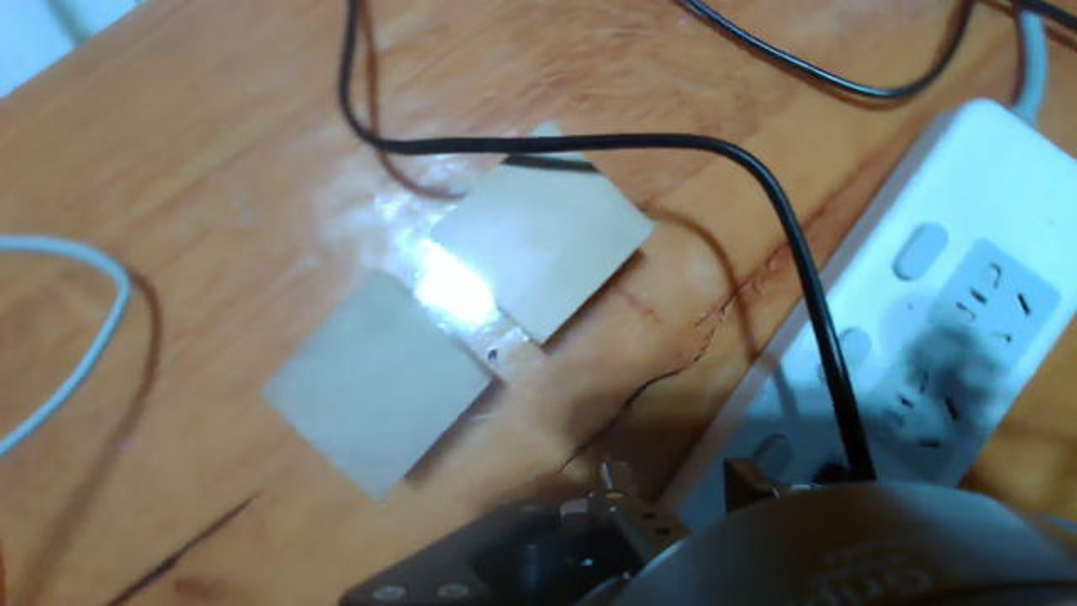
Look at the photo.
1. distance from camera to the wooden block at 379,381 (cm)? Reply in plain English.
The camera is separated from the wooden block at 379,381 by 22.1 cm.
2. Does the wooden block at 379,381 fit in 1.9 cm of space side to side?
no
